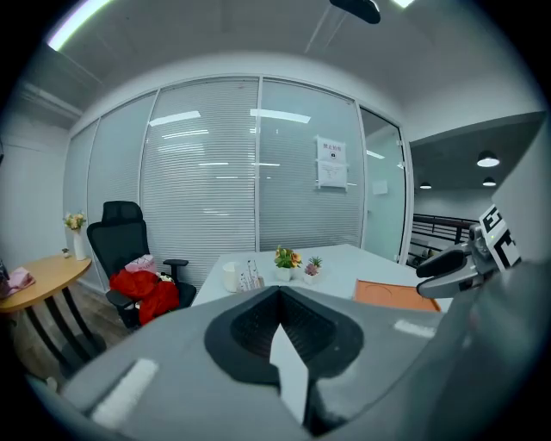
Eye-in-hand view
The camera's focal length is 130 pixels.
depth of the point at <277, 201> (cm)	103.3
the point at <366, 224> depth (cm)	119.5
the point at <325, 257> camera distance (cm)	75.6
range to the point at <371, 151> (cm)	155.6
